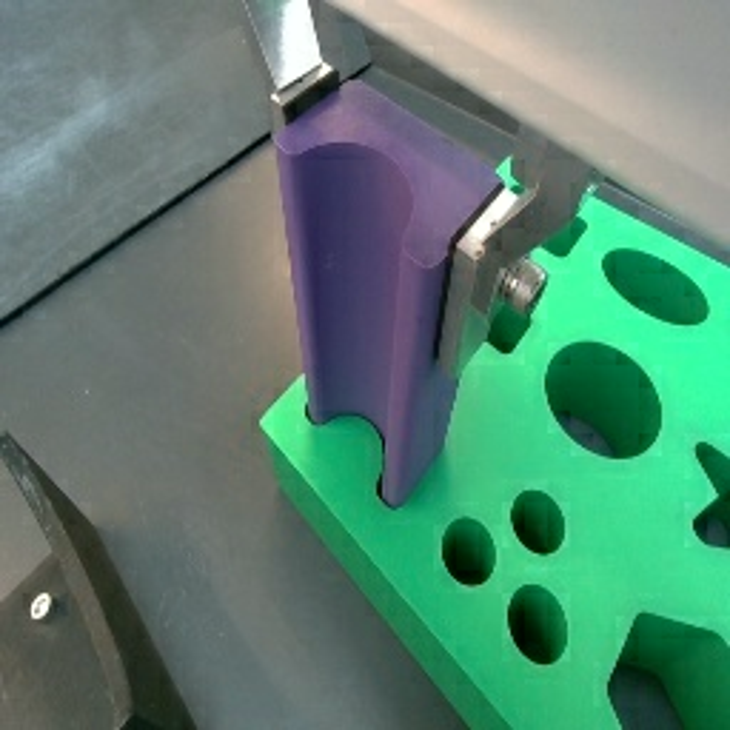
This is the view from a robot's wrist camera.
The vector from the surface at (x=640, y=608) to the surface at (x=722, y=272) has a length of 0.168 meters.
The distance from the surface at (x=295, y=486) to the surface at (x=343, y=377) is 0.060 meters.
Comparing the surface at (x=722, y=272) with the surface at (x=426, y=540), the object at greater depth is the surface at (x=722, y=272).
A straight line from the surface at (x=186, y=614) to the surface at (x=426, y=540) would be 0.130 meters long.
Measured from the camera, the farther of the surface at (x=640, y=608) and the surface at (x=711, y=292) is the surface at (x=711, y=292).
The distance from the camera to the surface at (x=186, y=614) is 0.226 meters.
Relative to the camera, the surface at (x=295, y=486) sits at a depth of 0.224 meters.
